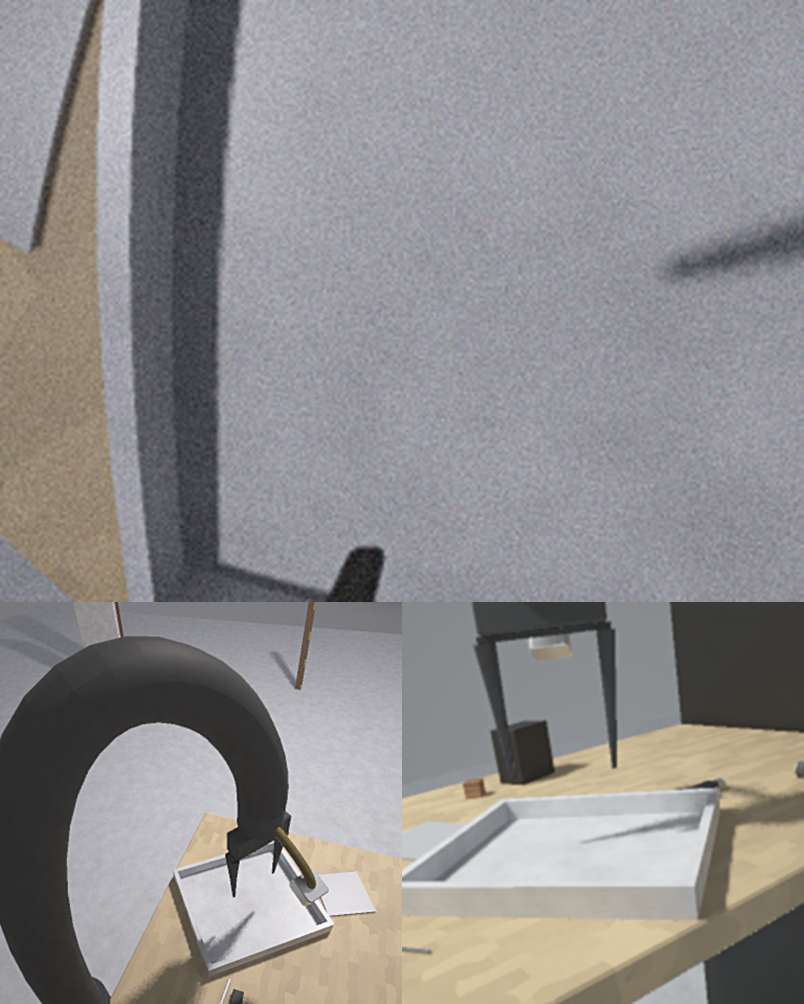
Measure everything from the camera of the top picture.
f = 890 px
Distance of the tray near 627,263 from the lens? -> 18 cm
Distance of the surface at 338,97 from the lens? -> 18 cm
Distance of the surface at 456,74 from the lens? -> 17 cm
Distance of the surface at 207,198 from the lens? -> 19 cm
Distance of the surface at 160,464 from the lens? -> 22 cm
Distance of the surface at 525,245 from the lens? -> 18 cm
